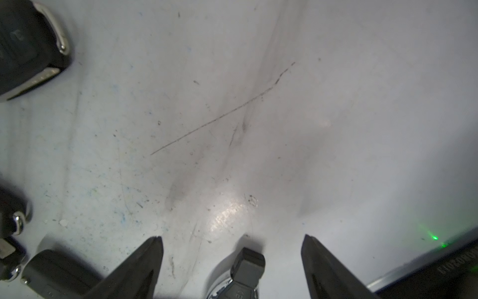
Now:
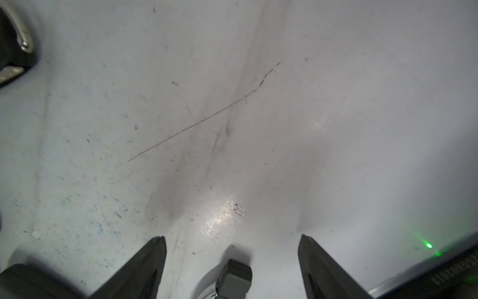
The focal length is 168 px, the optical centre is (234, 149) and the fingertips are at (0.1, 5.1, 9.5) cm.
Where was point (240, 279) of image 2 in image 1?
[254, 265]
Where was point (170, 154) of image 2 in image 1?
[190, 148]
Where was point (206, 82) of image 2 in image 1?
[225, 81]
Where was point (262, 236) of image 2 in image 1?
[274, 226]
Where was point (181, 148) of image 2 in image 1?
[200, 143]
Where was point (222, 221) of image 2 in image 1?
[237, 211]
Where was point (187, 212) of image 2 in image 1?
[204, 202]
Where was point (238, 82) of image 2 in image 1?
[255, 81]
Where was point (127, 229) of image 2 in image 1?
[148, 219]
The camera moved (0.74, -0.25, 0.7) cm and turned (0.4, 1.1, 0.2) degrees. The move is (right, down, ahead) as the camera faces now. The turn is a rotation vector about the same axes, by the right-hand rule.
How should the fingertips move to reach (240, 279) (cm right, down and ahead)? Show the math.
In image 1: (254, 265)
Lens distortion: small
With the camera's turn undone = (254, 265) rotated by (-0.4, -1.1, -0.2) degrees = (251, 266)
Shift in y = 266 - 279 = -13 px
Pixels from centre = 266 - 149 = 117 px
Depth = (focal length * move down - pixels from centre * move ahead) / shift = (168 * (-0.25) - 117 * 0.7) / (-13) = (-42 - 81.9) / (-13) = -123.9 / (-13) = 9.5 cm
Right of the camera: about 0.3 cm
Down from the camera: about 6.9 cm
From the fingertips = (right, down, depth) - fingertips = (0.3, 6.9, 9.5) - (0.1, 5.1, 9.5) = (0.2, 1.8, 0.0) cm
Between the fingers? maybe
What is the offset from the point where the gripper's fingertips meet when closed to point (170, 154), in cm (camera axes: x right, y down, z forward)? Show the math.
In image 1: (190, 148)
Lens distortion: small
With the camera's turn undone = (190, 148) rotated by (-0.4, -1.1, -0.2) degrees = (187, 149)
Shift in x = 187 - 170 = 17 px
Pixels from centre = 187 - 234 = -47 px
Depth = (focal length * move right - pixels from centre * move ahead) / shift = (168 * 0.74 - (-47) * 0.7) / 17 = (124.32 - (-32.9)) / 17 = 157.22 / 17 = 9.2 cm
Right of the camera = (x - centre x) * depth / focal length = (170 - 234) * 9.2 / 168 = -3.5 cm
Down from the camera = (y - centre y) * depth / focal length = (154 - 149) * 9.2 / 168 = 0.3 cm
From the fingertips = (right, down, depth) - fingertips = (-3.5, 0.3, 9.2) - (0.1, 5.1, 9.5) = (-3.6, -4.8, -0.3) cm
Between the fingers? no
